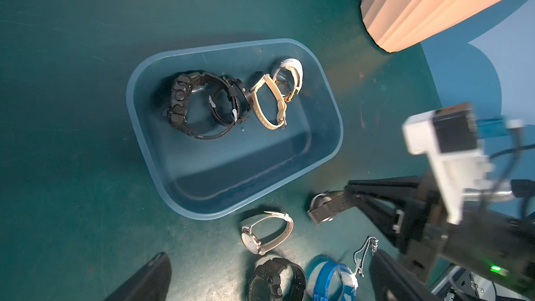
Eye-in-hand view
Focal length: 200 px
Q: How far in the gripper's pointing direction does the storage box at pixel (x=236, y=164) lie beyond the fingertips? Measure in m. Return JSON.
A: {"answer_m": 0.161}
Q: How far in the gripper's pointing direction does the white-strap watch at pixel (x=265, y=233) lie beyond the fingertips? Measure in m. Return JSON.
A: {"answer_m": 0.123}
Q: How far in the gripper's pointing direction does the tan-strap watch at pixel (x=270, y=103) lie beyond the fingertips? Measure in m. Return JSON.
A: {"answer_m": 0.234}
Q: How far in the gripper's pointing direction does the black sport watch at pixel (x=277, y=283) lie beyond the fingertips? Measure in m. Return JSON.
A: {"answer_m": 0.067}
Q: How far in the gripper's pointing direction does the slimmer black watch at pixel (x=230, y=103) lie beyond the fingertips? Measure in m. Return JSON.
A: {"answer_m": 0.204}
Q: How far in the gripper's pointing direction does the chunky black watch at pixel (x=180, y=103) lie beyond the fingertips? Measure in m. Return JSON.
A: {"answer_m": 0.137}
